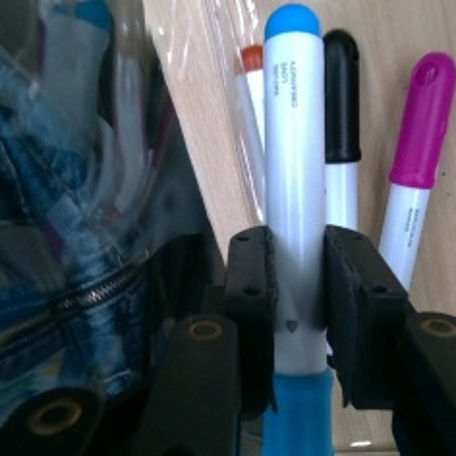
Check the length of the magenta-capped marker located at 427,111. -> 5 cm
